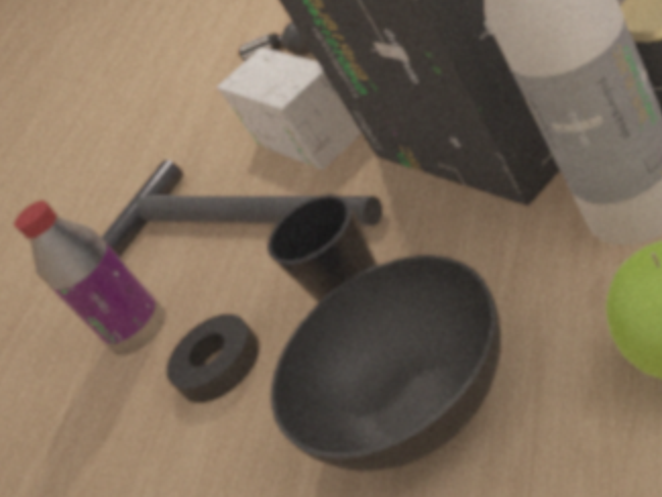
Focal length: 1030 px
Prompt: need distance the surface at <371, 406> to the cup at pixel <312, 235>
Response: ~147 millimeters

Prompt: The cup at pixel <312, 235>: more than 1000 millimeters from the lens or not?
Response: no

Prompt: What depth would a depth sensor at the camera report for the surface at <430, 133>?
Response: ~791 millimeters

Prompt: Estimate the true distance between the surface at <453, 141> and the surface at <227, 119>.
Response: ~394 millimeters

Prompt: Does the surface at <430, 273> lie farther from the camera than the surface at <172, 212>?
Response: no

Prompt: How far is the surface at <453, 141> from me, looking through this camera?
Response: ~772 millimeters

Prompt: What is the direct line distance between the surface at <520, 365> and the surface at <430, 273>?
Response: ~88 millimeters

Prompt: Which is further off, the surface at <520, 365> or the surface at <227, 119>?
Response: the surface at <227, 119>

